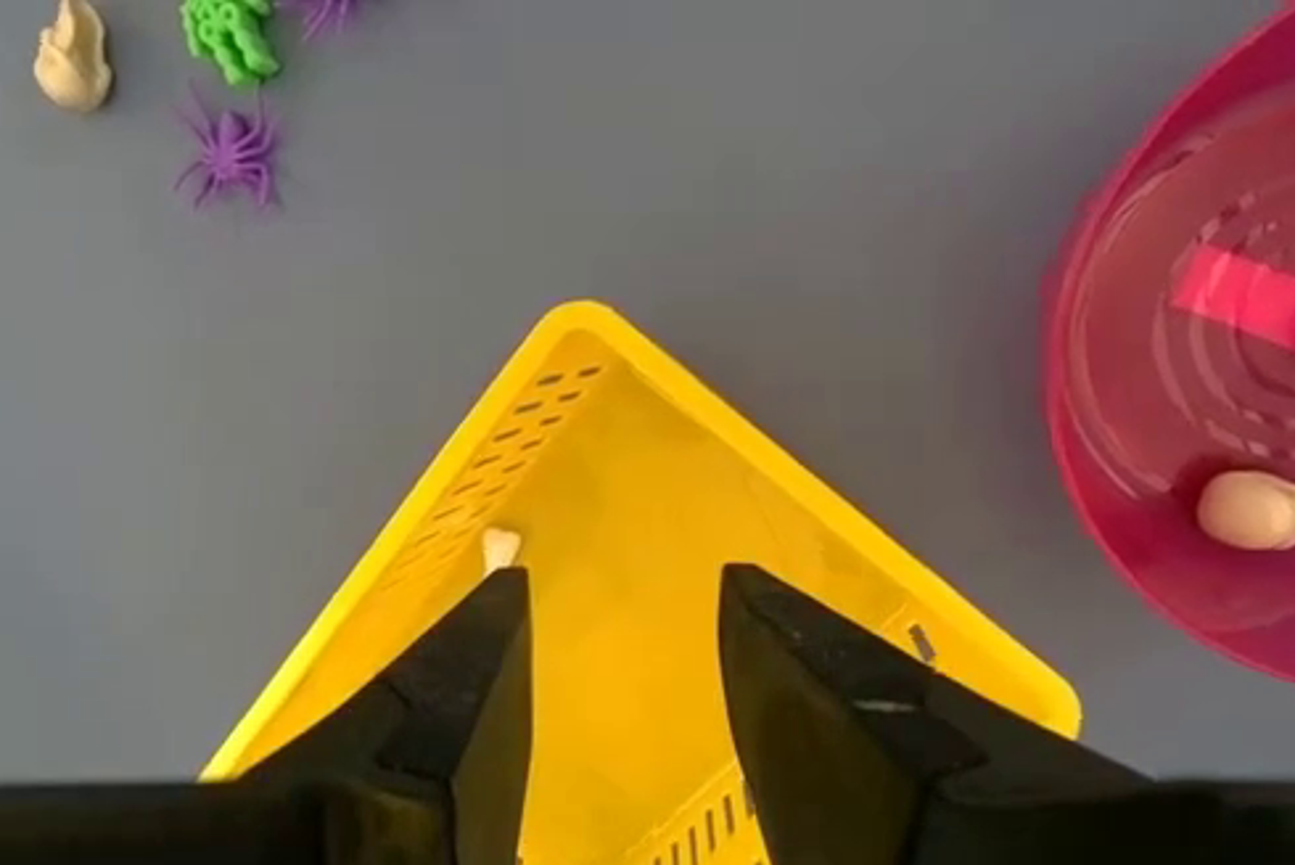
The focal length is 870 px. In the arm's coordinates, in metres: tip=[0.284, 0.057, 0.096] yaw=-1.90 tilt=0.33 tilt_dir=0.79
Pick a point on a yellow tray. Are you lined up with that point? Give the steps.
Yellow tray: at (601, 458)
Going straight down, the gripper lands at: (709, 464)
Offset right in the image ≈ -0.026 m
Offset up in the image ≈ 0.001 m
Image right, in the arm's axes = (cos(yaw), sin(yaw)) = (cos(-1.90), sin(-1.90)) = (-0.323, -0.946)
Image up, in the arm's axes = (-sin(yaw), cos(yaw)) = (0.946, -0.323)
Move = offset right × image right + offset up × image up = -0.026 × (-0.323, -0.946) + 0.001 × (0.946, -0.323) = (0.009, 0.024) m
Target = tip + move = (0.284, 0.057) + (0.009, 0.024) = (0.293, 0.081) m
Length of the move = √(0.009² + 0.024²) = 0.026 m
Lined up (within 0.02 m)? 0.026 ≥ 0.02, so no
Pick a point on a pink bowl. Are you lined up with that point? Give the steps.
Pink bowl: at (1227, 247)
Going straight down, the gripper lands at: (709, 464)
Offset right in the image ≈ 0.096 m
Offset up in the image ≈ 0.049 m
Image right, in the arm's axes = (cos(yaw), sin(yaw)) = (cos(-1.90), sin(-1.90)) = (-0.323, -0.946)
Image up, in the arm's axes = (-sin(yaw), cos(yaw)) = (0.946, -0.323)
Move = offset right × image right + offset up × image up = 0.096 × (-0.323, -0.946) + 0.049 × (0.946, -0.323) = (0.015, -0.107) m
Target = tip + move = (0.284, 0.057) + (0.015, -0.107) = (0.299, -0.050) m
Length of the move = √(0.015² + (-0.107)²) = 0.108 m
Lined up (within 0.02 m)? 0.108 ≥ 0.02, so no
